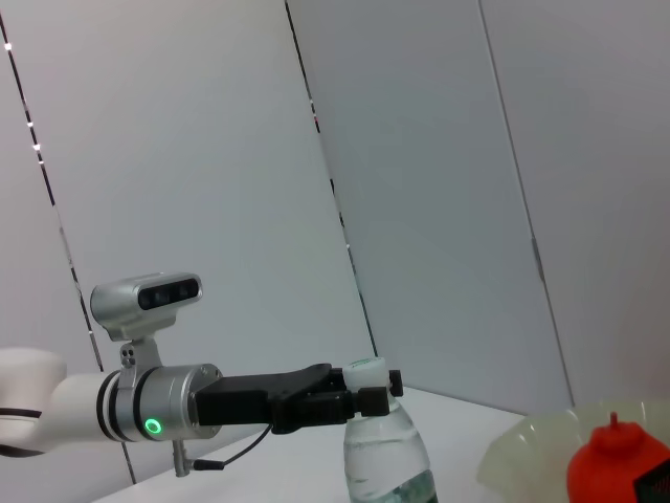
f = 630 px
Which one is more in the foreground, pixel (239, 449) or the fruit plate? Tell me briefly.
Going with the fruit plate.

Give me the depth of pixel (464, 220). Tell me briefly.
The camera is 0.761 metres from pixel (464, 220).

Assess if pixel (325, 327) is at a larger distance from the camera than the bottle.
yes

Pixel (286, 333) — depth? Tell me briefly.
Close to 0.979 metres.

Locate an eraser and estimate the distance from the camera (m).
I'd need a view that shows the eraser, and this one doesn't.

